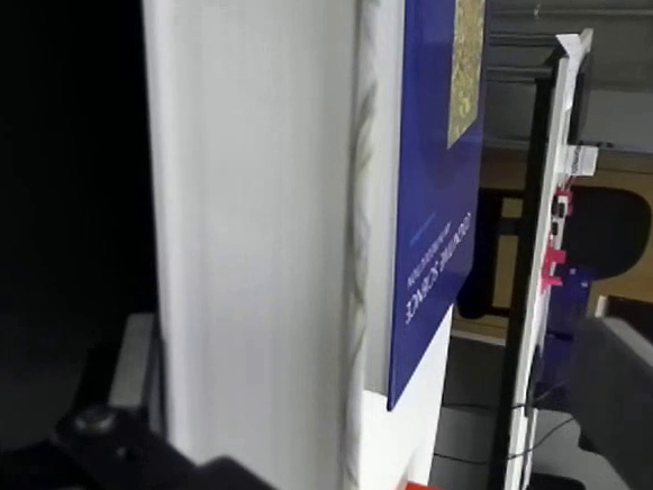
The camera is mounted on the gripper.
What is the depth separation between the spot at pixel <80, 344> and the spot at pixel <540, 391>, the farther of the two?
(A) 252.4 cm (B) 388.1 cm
A
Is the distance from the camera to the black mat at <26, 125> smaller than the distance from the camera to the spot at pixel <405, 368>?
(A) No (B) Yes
B
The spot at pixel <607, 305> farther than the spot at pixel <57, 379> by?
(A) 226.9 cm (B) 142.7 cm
A
